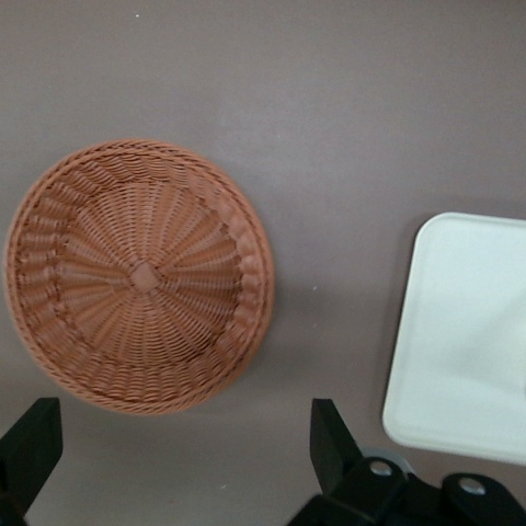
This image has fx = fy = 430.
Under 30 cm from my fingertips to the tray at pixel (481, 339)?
no
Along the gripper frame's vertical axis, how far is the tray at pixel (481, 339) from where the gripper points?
7.6 cm down
